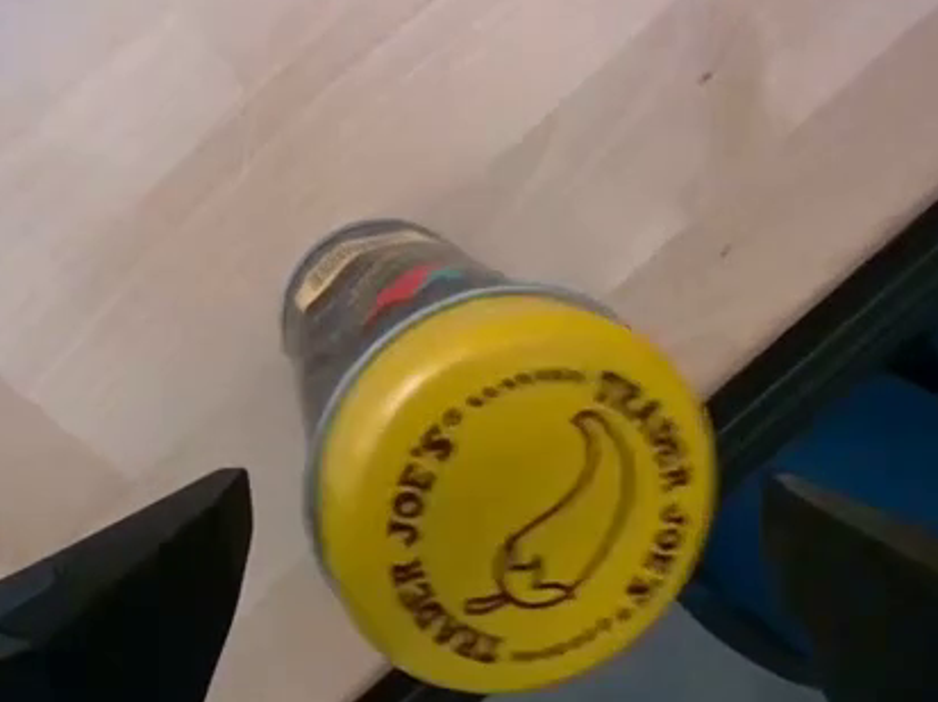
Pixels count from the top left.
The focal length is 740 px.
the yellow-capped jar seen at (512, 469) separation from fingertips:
1.2 in
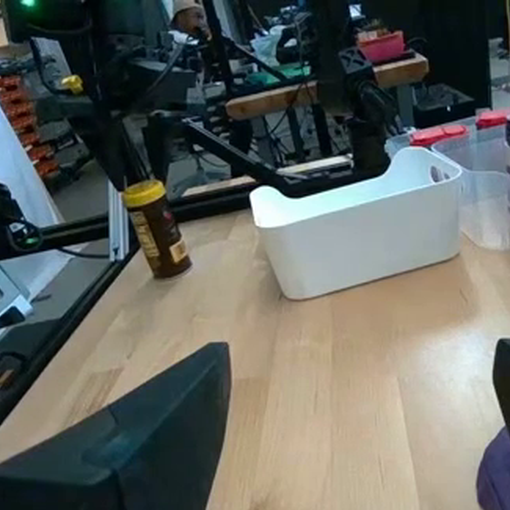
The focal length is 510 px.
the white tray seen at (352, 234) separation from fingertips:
14.1 in
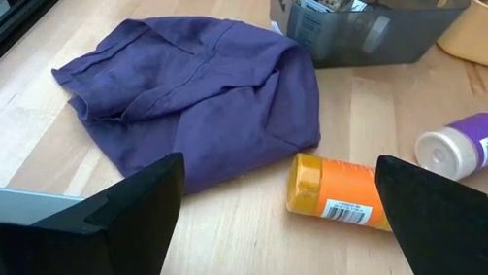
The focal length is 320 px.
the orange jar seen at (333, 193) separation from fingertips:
5.5 in
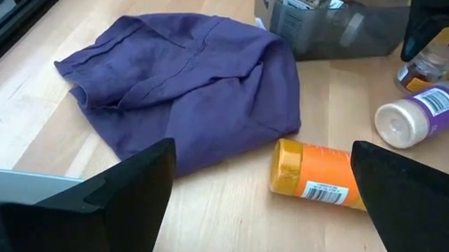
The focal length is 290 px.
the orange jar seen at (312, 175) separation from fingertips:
5.5 in
